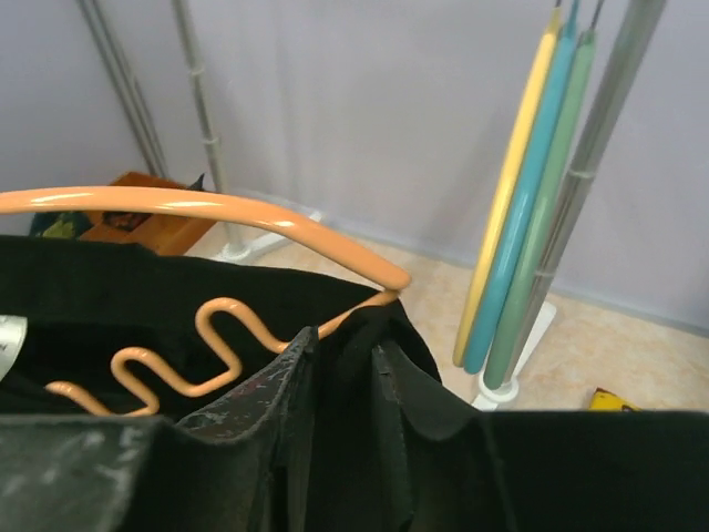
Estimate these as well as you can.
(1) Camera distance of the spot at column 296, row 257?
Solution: around 83.0 cm
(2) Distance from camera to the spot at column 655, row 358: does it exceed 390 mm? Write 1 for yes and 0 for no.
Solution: 1
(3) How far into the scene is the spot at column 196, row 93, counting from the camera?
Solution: around 57.8 cm
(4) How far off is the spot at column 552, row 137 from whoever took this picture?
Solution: around 25.1 cm
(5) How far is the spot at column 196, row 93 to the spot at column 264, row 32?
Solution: around 20.9 cm
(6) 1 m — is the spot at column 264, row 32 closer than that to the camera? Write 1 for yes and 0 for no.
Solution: 1
